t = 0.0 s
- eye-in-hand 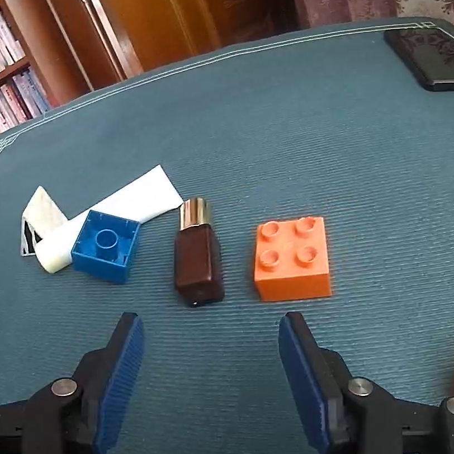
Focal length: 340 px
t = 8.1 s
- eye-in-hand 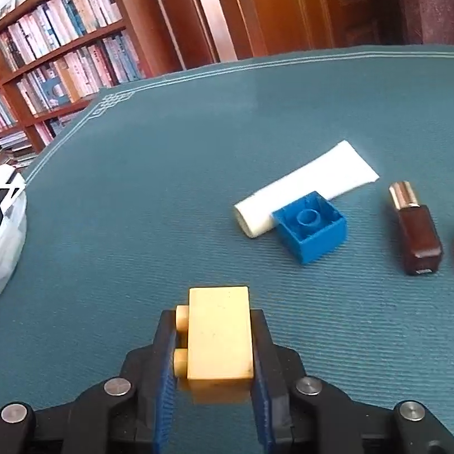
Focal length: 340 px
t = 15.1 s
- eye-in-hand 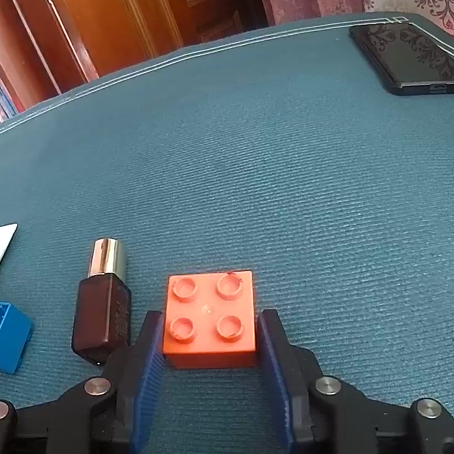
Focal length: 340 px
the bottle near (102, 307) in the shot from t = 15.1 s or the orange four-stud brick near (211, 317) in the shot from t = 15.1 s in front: The orange four-stud brick.
